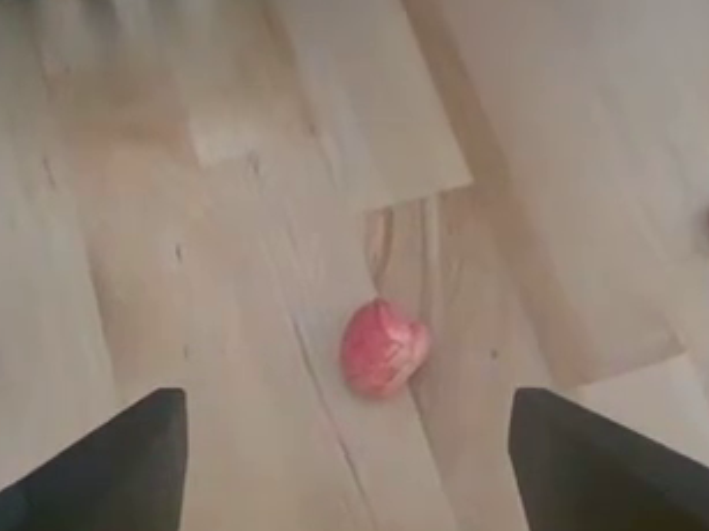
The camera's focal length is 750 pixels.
closer to camera: the point at column 250, row 502 or the point at column 483, row 109?

The point at column 250, row 502 is closest.

Report the point-to-point distance between the point at column 483, row 109 and the point at column 112, row 236. Roughly is fine.

roughly 142 mm

Any idea how far the point at column 472, row 155 is from the point at column 421, row 492? Roughly is fine.

Roughly 120 mm in a straight line.

